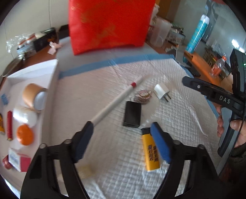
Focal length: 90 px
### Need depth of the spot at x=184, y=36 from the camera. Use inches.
18.3in

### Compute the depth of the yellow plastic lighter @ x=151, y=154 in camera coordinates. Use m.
0.130m

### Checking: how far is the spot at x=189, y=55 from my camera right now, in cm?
44.2cm

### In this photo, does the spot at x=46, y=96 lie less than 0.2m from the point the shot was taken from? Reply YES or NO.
YES

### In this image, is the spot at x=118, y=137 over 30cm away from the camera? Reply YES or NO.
NO

